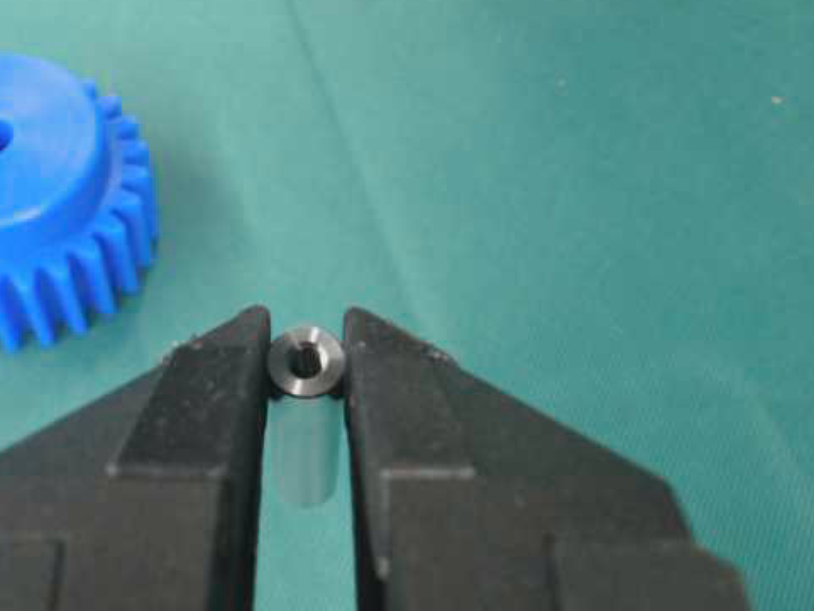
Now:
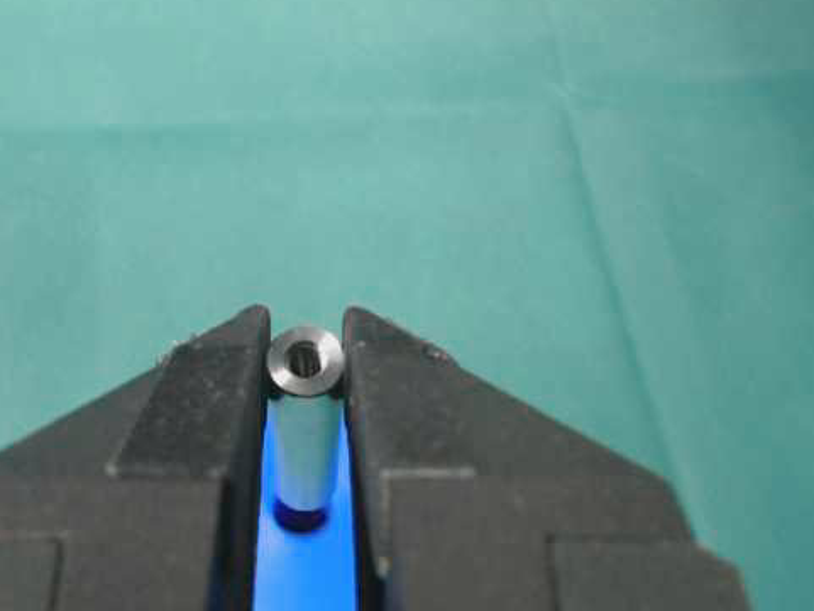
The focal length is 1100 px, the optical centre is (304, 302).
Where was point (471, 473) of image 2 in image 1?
on the gripper
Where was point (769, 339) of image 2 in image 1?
[423, 12]
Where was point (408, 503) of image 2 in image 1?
on the gripper
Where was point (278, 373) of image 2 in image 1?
moved
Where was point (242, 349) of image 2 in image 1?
on the gripper
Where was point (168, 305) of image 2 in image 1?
out of view
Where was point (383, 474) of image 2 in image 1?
on the gripper
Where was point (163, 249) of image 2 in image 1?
out of view
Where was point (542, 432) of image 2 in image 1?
on the gripper
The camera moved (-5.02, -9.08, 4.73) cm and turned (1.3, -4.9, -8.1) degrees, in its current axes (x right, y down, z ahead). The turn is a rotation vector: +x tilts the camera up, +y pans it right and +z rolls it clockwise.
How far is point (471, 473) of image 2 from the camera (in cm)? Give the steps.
In image 1: it moves with the camera, so can't triangulate
Estimated depth ≈ 9.7 cm
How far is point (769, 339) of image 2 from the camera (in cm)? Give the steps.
In image 1: (423, 12)
Lens distortion: small
With the camera's turn undone = (423, 12) rotated by (-1.3, 4.9, 8.1) degrees = (557, 61)
Parallax in y = 61 − 339 = -278 px
Pixels from centre = 61 − 302 = -241 px
Depth = (focal length × move down − pixels from centre × move ahead) / parallax = (1100 × (-9.08) − (-241) × 4.73) / (-278) = (-9988 − (-1139.93)) / (-278) = -8848.07 / (-278) = 31.8 cm
